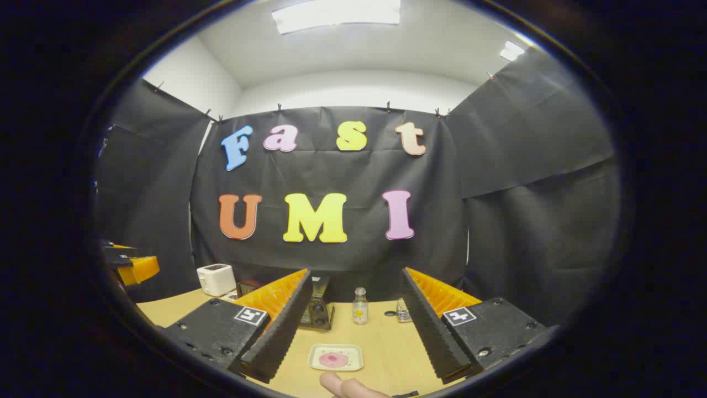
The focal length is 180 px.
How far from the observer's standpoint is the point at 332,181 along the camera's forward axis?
1.020 m

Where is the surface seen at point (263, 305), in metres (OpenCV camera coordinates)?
(-0.055, 0.071, 0.080)

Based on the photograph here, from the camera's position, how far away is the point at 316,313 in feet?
1.563

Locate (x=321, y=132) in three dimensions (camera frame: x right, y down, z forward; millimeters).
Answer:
(-220, -519, 1084)

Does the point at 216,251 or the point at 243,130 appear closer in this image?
the point at 216,251

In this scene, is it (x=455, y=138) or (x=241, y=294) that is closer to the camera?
(x=241, y=294)

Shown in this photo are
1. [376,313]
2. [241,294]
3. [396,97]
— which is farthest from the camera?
[396,97]

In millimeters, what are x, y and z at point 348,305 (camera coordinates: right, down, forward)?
(-30, 569, 736)

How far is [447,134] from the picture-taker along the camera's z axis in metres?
1.116

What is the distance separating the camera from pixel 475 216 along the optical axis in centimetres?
87.4

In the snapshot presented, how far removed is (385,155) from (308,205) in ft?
1.899

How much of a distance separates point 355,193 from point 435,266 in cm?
67.6

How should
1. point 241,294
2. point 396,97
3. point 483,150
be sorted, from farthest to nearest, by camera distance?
point 396,97, point 483,150, point 241,294

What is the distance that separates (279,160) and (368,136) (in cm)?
60.0

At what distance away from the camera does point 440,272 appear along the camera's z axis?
0.897m

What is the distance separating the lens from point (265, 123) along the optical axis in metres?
1.048

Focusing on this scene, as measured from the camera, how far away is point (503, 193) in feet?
2.177

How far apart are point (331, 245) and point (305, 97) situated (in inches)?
66.11

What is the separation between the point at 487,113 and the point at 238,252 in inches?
69.19

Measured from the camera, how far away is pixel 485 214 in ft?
2.605

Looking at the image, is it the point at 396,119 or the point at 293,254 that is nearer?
the point at 293,254

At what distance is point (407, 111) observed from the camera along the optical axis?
116.9 cm

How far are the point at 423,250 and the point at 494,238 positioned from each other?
16.54 inches
